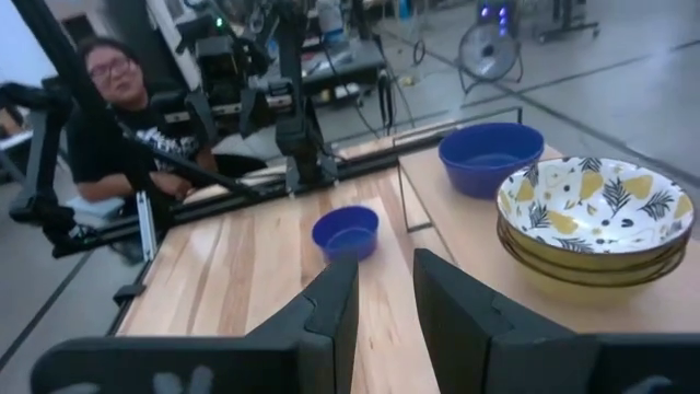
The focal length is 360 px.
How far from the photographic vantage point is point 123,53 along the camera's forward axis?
1116 mm

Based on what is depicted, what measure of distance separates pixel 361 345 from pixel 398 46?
467.1cm

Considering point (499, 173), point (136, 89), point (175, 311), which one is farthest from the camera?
point (136, 89)

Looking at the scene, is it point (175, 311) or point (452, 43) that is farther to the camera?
point (452, 43)

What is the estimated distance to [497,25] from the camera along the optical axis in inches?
149.60

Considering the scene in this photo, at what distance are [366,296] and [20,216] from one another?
79.4 cm

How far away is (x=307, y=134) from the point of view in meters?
0.775

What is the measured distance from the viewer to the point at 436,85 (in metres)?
3.658

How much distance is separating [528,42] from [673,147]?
2.669 m

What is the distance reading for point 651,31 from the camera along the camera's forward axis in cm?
338.4

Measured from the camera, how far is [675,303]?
25.9 cm

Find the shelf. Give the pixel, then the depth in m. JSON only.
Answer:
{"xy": [459, 232], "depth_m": 0.380}

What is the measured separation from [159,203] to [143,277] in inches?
7.44

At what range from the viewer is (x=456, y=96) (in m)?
3.251

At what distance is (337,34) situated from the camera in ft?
5.284

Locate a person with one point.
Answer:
[92, 145]

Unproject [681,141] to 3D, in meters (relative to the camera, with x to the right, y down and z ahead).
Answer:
(1.792, -0.307, 1.897)

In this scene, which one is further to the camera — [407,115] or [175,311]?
[407,115]

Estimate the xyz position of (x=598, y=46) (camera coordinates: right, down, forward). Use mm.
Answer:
(2401, -1473, 3393)
